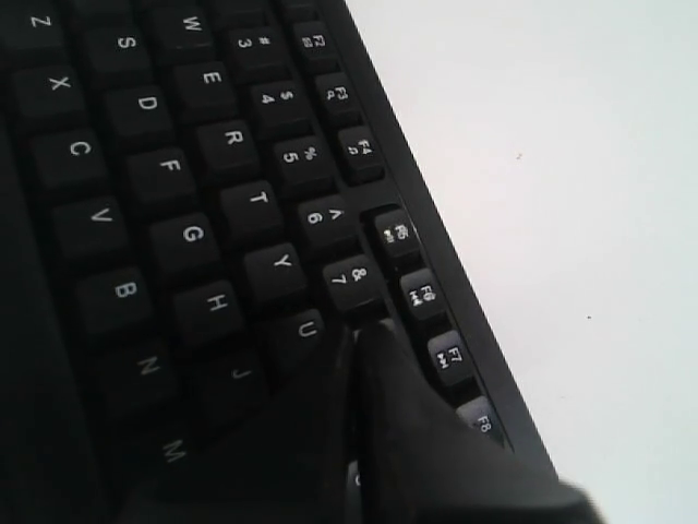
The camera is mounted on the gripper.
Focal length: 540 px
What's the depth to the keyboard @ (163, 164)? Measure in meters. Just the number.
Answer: 0.140
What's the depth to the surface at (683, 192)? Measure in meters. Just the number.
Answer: 0.251
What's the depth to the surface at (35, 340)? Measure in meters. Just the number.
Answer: 0.118
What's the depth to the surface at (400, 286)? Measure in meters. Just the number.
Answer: 0.151
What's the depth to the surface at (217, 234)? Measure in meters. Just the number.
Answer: 0.141
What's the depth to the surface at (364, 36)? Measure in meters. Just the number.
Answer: 0.212
